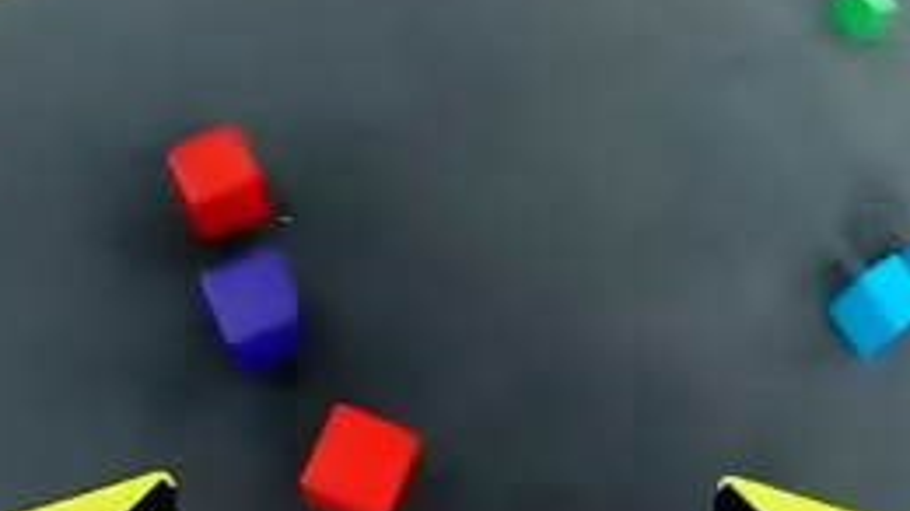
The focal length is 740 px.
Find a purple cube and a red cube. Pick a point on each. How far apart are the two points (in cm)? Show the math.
Purple cube: pixel (250, 292), depth ~ 25.4 cm
Red cube: pixel (358, 467), depth ~ 22.3 cm
Offset across the image ~ 6.7 cm
Depth offset = 25.4 - 22.3 = 3.1 cm
Straight-line distance = sqrt(offset across the image**2 + depth offset**2) = sqrt(6.7**2 + 3.1**2) = 7.4 cm
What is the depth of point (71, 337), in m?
0.26
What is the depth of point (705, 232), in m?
0.33
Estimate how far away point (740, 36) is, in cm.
41.2
